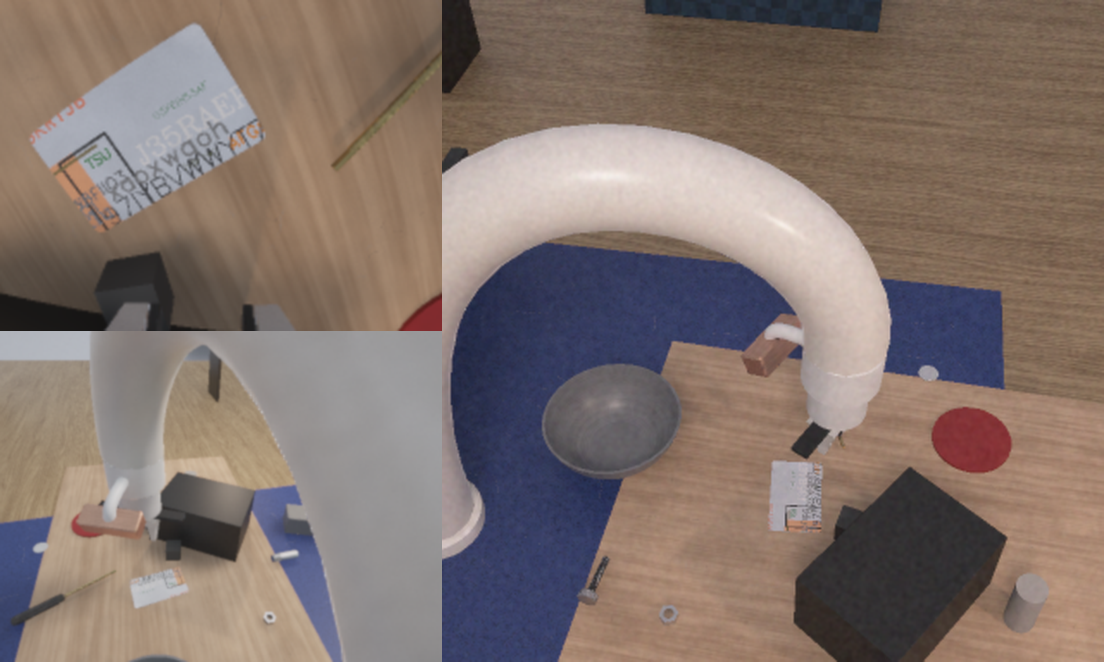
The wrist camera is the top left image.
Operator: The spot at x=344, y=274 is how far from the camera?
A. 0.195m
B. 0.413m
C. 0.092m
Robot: A. 0.195m
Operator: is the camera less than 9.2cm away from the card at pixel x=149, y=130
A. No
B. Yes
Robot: A. No
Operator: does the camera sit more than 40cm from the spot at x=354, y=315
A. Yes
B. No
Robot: B. No
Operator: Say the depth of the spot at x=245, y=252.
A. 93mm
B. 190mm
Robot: B. 190mm
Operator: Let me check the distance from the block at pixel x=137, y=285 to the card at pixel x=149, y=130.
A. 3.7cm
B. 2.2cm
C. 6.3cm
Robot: C. 6.3cm
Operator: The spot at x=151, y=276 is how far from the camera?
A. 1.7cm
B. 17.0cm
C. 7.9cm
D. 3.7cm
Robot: B. 17.0cm
